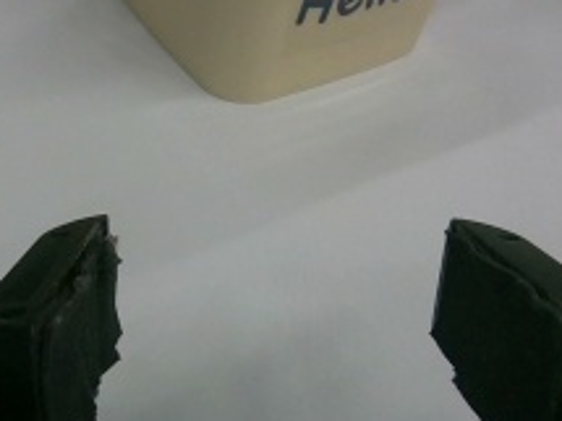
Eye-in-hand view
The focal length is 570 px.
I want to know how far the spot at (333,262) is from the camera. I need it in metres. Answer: 0.229
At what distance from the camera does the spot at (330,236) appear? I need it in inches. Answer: 9.4
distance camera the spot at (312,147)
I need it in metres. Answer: 0.271
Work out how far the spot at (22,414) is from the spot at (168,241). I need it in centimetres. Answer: 15.7
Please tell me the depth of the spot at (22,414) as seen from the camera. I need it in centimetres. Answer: 6.7
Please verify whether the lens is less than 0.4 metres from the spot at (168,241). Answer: Yes
